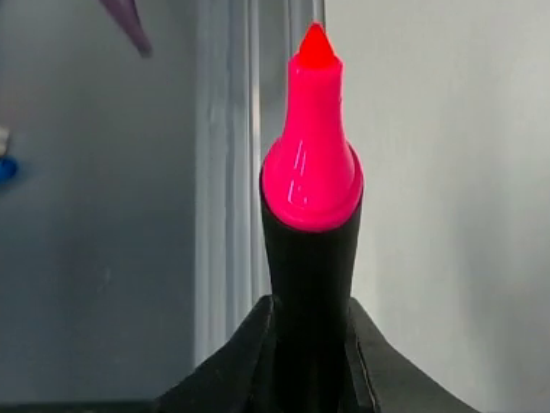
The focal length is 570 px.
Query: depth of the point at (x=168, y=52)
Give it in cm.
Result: 34.5
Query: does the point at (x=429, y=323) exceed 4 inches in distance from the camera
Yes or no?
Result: Yes.
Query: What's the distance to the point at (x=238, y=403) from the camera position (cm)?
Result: 7.7
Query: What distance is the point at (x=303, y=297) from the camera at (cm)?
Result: 9.6
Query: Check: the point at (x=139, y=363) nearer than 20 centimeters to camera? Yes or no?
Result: No.
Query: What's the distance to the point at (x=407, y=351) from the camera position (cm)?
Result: 20.0
